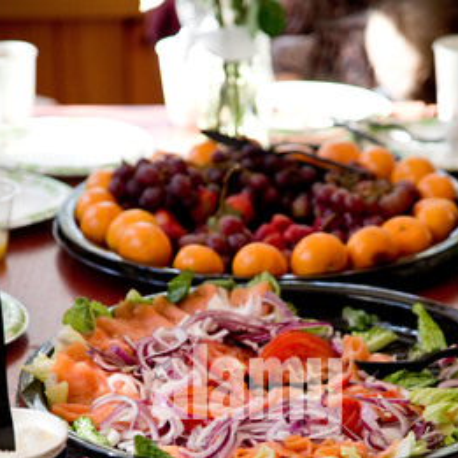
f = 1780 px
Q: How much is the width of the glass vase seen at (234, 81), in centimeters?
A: 8.0 cm.
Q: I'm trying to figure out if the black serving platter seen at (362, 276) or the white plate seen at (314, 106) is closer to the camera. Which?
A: The black serving platter.
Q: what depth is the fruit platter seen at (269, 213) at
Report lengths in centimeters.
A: 191.9 cm.
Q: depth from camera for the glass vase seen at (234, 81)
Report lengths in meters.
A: 2.086 m.
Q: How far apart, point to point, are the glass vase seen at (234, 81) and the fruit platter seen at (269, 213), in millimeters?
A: 243 mm.
